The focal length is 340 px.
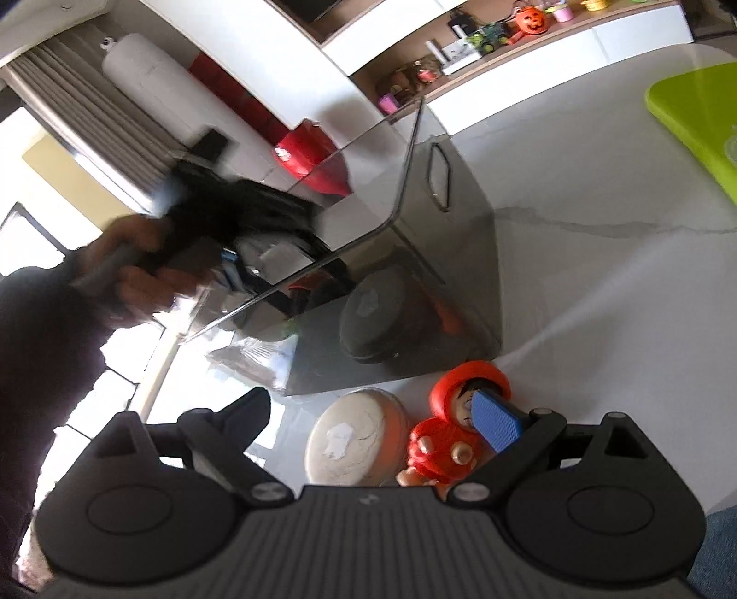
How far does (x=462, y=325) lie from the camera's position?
199 millimetres

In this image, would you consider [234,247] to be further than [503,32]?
No

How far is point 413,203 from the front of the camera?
0.17 meters

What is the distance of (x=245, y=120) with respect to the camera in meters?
1.66

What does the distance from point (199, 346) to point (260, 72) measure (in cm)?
159.7

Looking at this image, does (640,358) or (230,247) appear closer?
(640,358)

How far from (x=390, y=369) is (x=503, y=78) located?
1.51m

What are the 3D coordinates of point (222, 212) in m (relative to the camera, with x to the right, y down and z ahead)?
(-0.116, -0.078, 0.243)

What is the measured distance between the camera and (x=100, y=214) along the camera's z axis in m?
1.72

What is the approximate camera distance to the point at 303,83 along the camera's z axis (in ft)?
4.42

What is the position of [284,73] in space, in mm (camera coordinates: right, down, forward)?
(-407, -1140, 1306)

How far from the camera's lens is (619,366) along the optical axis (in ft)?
0.48

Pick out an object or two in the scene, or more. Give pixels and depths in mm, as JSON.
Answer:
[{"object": "white table", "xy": [599, 193], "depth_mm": 215}]

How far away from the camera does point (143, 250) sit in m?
0.21

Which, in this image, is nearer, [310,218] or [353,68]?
[310,218]

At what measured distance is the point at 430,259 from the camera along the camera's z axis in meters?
0.17

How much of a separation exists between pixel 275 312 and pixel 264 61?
163.4cm

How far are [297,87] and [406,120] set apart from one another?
1458 millimetres
